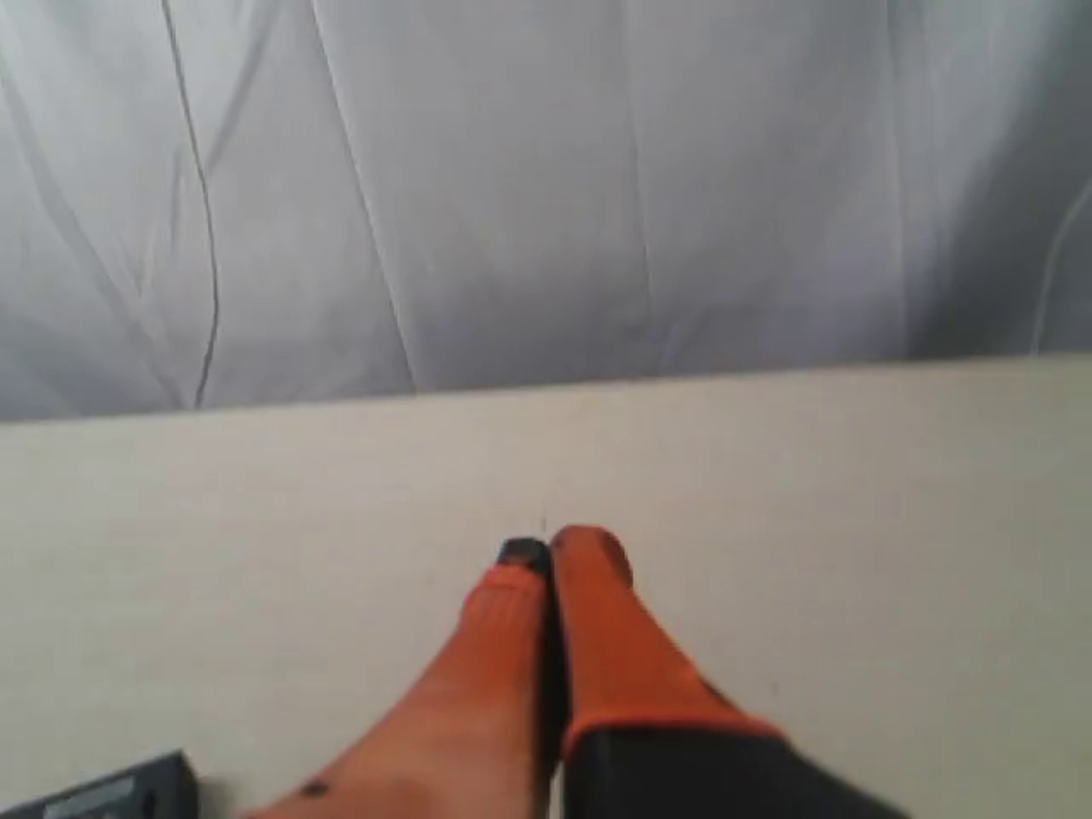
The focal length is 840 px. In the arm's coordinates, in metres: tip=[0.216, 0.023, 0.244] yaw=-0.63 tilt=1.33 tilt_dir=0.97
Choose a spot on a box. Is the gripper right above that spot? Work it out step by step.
Box: pixel (108, 794)
Spot straight below the gripper: below the picture
Offset right in the picture ≈ -0.218 m
Offset up in the picture ≈ 0.129 m
Picture right, in the arm's axes = (cos(yaw), sin(yaw)) = (cos(-0.63), sin(-0.63)) = (0.808, -0.589)
Picture up, in the arm's axes = (-sin(yaw), cos(yaw)) = (0.589, 0.808)
Move = offset right × picture right + offset up × picture up = -0.218 × (0.808, -0.589) + 0.129 × (0.589, 0.808) = (-0.100, 0.233) m
Goal = tip + move = (0.216, 0.023) + (-0.100, 0.233) = (0.116, 0.256) m
Distance to move = √((-0.100)² + 0.233²) = 0.254 m
Lined up (within 0.02 m)? 0.254 ≥ 0.02, so no
